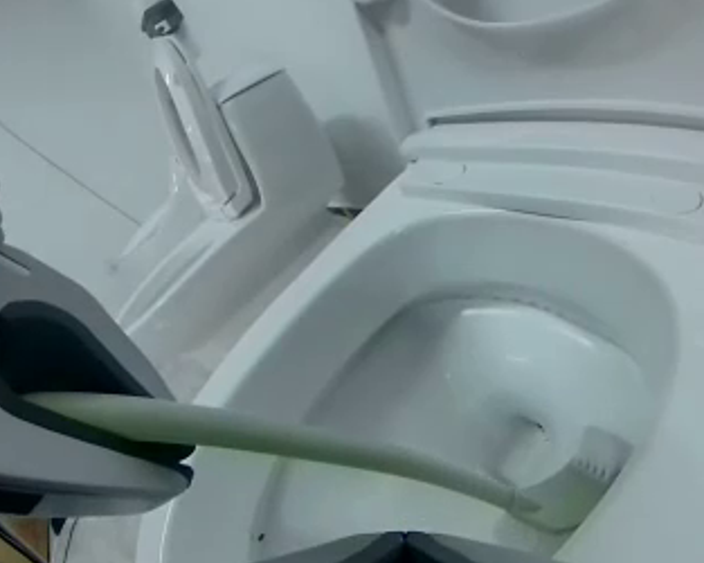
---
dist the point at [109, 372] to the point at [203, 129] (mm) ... 683
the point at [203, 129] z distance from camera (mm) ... 680
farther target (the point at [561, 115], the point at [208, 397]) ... point at [208, 397]
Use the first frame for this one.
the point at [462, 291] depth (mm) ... 341
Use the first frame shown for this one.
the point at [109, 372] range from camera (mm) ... 127
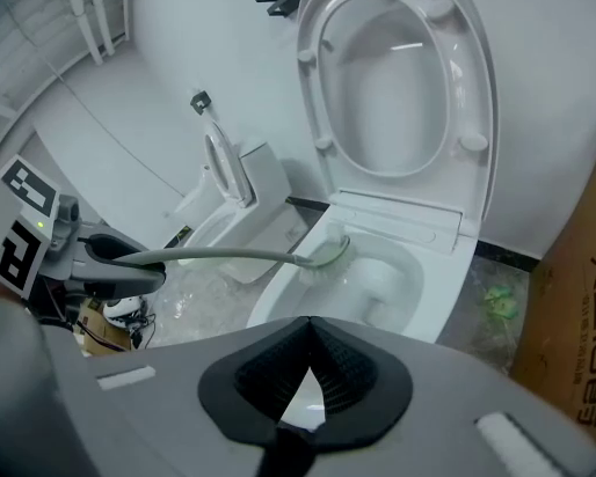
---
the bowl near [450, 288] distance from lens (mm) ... 229
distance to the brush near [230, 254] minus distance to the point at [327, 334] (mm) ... 123
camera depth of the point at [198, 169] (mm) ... 2067
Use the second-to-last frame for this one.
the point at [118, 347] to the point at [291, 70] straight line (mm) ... 1042
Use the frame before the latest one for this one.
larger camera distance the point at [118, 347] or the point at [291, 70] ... point at [291, 70]
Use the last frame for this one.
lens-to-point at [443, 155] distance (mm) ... 214
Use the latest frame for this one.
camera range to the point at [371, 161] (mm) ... 372
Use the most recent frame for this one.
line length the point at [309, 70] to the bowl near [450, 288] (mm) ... 497
